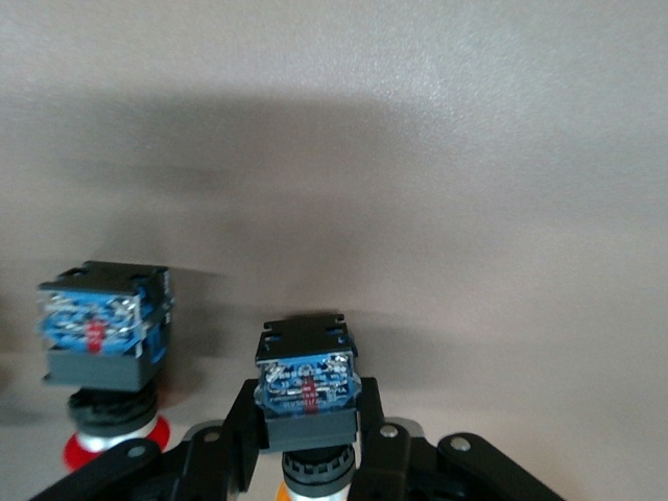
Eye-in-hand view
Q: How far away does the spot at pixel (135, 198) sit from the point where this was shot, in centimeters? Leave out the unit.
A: 15.1
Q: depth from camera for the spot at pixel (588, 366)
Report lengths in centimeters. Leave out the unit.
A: 17.9
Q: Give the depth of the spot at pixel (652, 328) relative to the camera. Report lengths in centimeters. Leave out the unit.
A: 17.2
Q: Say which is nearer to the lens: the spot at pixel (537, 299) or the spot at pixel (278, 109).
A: spot at pixel (278, 109)
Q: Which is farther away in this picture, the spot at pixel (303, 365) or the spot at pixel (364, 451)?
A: spot at pixel (303, 365)
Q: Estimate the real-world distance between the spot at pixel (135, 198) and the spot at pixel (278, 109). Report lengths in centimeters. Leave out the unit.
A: 6.4
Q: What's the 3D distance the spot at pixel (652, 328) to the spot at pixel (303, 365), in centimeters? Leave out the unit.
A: 15.2
